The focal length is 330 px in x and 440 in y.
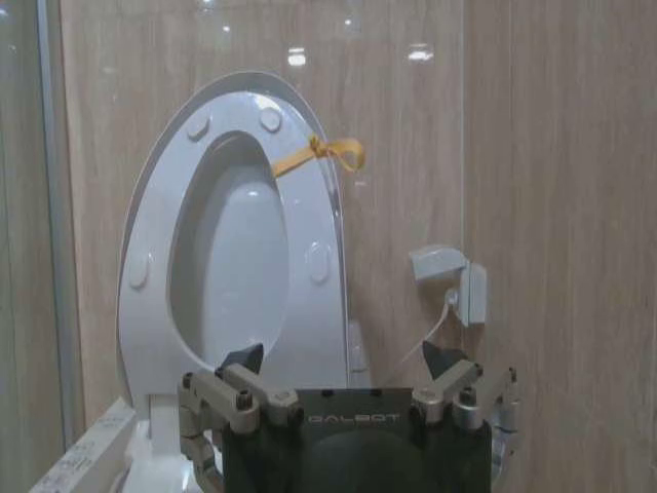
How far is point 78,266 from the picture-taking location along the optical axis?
2.925 feet

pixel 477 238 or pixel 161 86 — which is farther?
pixel 161 86

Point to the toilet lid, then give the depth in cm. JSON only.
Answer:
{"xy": [231, 108], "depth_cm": 53.7}

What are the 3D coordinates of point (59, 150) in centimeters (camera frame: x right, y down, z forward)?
(-71.2, -19.9, 85.6)

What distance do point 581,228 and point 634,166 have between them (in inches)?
3.23

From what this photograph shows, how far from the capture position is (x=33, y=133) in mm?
819

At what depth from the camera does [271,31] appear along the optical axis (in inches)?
32.60

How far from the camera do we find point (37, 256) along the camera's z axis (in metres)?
0.829

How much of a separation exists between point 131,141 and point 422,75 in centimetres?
75.5

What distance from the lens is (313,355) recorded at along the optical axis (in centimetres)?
46.5

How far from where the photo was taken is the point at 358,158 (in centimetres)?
46.0

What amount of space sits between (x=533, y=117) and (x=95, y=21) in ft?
3.486

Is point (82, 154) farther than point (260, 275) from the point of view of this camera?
Yes

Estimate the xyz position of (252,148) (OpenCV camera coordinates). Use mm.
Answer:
(-129, -126, 534)

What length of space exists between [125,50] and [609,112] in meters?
1.034

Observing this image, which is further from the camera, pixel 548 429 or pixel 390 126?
pixel 390 126

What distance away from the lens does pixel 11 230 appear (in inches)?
30.67

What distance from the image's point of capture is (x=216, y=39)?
2.768 ft
